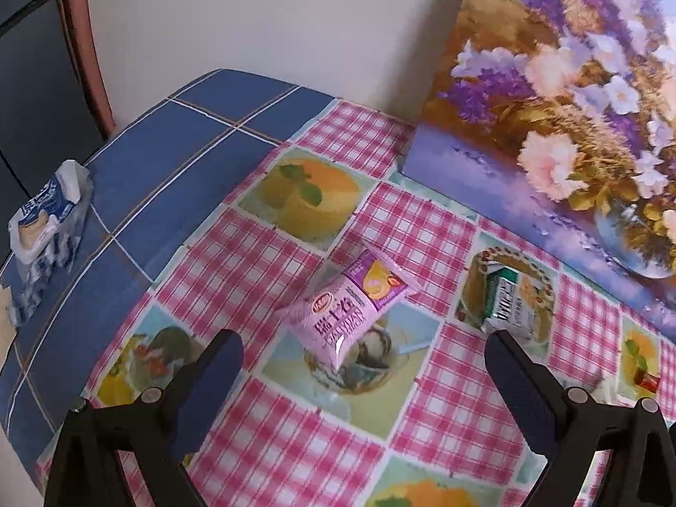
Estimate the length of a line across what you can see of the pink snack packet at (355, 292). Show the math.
Physical size ≈ 10.2 cm
Endpoints: (302, 345), (390, 259)
Apparent size = √((390 − 302)² + (345 − 259)²) = 123 px
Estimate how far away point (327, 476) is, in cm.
18.0
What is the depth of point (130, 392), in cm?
18.3
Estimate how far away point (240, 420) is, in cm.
19.5
